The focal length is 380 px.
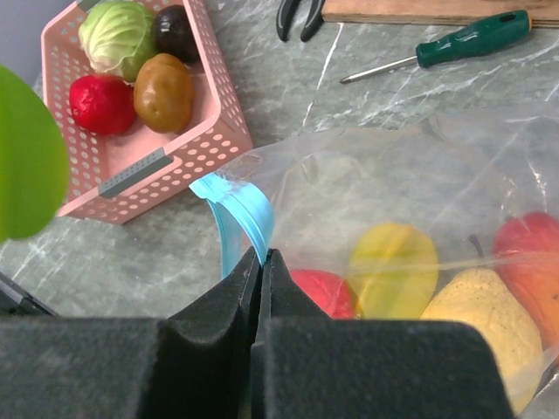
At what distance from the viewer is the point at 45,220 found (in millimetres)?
226

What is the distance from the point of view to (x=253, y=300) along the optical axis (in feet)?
0.31

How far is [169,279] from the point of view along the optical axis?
0.40 metres

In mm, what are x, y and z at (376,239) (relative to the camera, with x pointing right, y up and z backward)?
(66, -21, -259)

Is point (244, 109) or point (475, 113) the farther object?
point (244, 109)

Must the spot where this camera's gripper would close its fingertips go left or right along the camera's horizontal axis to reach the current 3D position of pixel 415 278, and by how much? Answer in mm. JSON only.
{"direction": "right", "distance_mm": 91}

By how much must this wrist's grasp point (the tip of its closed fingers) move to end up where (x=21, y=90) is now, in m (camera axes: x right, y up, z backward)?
(-0.131, 0.081, -0.050)

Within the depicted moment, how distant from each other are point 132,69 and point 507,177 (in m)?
0.41

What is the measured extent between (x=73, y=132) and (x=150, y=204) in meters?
0.14

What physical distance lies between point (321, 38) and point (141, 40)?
0.21m

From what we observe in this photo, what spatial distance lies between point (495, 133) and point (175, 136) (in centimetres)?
32.9

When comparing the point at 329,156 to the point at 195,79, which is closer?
the point at 329,156

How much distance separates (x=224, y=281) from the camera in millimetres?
105

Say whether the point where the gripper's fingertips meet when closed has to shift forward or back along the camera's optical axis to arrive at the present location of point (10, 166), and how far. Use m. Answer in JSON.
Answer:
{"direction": "forward", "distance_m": 0.046}

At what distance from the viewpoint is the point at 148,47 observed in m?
0.45

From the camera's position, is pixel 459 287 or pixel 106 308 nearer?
pixel 459 287

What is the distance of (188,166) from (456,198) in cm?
24.1

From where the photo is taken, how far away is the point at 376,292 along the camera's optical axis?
235mm

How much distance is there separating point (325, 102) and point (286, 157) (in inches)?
2.66

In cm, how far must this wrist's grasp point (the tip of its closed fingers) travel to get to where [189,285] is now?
25.6

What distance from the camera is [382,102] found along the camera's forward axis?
0.35m

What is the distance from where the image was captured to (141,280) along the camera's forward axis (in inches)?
16.17

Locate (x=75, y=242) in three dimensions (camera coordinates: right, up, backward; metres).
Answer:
(-0.256, -0.041, -0.472)

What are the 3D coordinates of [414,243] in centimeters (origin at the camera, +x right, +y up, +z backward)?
(9.0, -2.3, -25.3)

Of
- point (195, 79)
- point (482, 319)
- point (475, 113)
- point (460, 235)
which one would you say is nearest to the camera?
point (482, 319)

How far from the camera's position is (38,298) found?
470mm

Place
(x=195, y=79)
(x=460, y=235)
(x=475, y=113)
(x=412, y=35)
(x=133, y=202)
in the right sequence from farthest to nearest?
(x=195, y=79), (x=133, y=202), (x=412, y=35), (x=475, y=113), (x=460, y=235)
